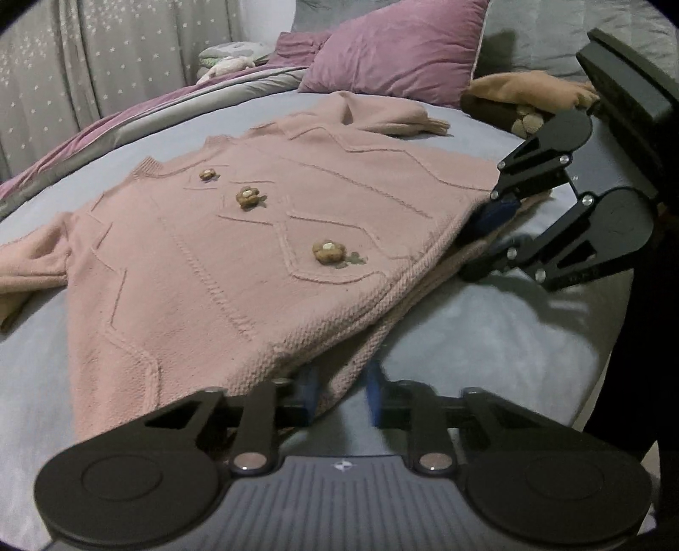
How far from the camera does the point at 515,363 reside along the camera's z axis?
0.528 feet

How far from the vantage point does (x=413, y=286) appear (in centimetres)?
19.0

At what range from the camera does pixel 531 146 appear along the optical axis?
0.188 metres

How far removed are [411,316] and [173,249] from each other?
212mm

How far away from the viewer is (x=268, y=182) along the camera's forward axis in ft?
1.090

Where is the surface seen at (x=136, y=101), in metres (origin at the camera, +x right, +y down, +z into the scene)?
(-1.510, -1.391, 1.623)

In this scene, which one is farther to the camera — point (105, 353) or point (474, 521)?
point (105, 353)

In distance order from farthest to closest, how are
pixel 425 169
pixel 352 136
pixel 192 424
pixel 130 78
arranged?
pixel 130 78
pixel 352 136
pixel 425 169
pixel 192 424

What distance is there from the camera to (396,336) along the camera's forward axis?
18.1 cm

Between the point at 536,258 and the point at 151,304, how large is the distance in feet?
0.868

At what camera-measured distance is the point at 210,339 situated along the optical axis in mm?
179

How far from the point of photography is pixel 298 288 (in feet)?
0.682

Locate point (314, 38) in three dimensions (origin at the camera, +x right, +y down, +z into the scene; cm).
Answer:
(-12.6, -114.3, 107.8)

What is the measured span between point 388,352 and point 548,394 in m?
0.099

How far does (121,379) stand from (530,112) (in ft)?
2.204

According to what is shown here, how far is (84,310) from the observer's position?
0.197 meters

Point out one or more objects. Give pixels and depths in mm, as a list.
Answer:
- grey-blue sheet (487, 339): 175 mm
- purple velvet pillow (394, 46): 629 mm
- pink knitted sweater (263, 254): 240 mm

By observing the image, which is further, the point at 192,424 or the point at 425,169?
the point at 425,169
